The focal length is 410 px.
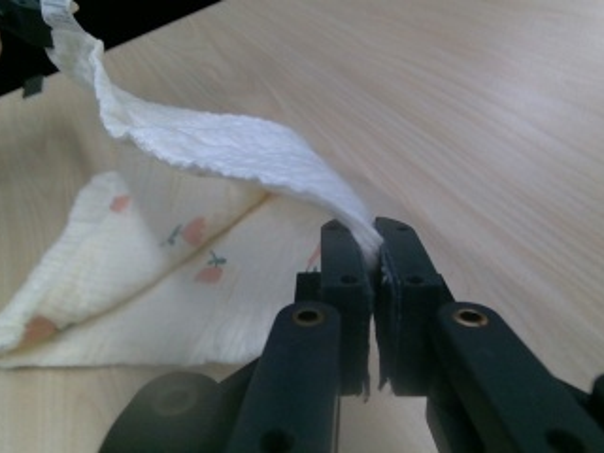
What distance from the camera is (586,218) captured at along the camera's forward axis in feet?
0.649

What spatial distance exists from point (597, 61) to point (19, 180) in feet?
1.501

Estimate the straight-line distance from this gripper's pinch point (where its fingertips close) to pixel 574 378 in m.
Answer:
0.113

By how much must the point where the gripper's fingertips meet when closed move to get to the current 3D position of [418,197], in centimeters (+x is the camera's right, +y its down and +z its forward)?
(5.2, -2.5, 12.2)

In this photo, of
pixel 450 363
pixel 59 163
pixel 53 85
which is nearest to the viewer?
pixel 450 363

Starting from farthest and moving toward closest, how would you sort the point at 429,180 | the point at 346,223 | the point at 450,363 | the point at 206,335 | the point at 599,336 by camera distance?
the point at 429,180 > the point at 206,335 > the point at 599,336 > the point at 346,223 > the point at 450,363

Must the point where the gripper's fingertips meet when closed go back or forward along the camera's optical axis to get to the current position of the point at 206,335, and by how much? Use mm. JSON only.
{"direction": "forward", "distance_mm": 93}

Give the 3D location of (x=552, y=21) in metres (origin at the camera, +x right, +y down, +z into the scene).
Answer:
(0.206, -0.169, 0.322)

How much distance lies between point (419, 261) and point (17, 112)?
500 mm

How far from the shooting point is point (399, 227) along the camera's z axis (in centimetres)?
10.3

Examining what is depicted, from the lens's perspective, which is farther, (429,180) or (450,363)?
(429,180)

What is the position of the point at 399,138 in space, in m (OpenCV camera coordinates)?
(0.066, -0.059, 0.271)

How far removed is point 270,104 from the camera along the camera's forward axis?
337 millimetres

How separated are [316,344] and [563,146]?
0.237 m

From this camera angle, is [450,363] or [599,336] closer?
[450,363]

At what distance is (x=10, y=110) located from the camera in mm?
456

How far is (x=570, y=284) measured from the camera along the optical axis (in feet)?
0.584

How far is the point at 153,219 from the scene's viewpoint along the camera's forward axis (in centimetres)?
25.5

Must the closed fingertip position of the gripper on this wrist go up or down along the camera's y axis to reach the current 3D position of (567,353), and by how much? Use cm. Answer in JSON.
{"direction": "down", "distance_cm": 4.4}

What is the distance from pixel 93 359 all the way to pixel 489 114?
0.277m

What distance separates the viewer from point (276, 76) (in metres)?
0.366

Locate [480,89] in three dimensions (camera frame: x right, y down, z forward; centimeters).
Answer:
(12.9, -9.8, 28.6)

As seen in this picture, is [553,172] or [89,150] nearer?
[553,172]

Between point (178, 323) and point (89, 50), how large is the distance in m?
0.144

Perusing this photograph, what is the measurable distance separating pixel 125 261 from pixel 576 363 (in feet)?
0.742

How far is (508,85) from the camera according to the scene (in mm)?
280

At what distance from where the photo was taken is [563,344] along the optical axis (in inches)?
6.40
